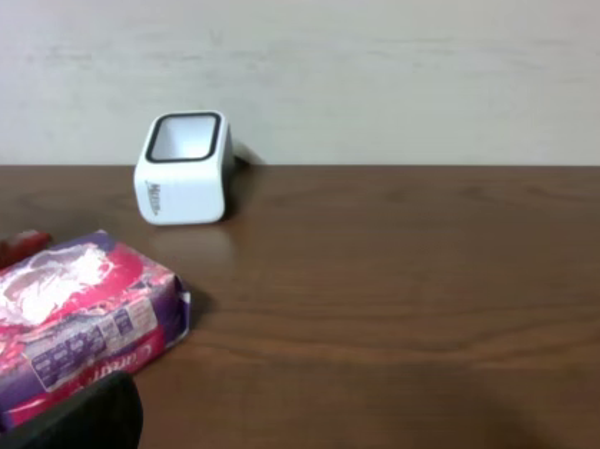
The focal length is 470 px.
Prompt: Suppose the photo is turned upside down. Does the white scanner end up nearer the bottom than the snack?
Response: Yes

Prompt: Taking image rows numbered from the top, is the row of the snack minus the row of the white scanner negative or positive?
Response: Positive

Prompt: If this photo were flipped horizontally, would the snack appear on the right or left side of the gripper?
Response: Right

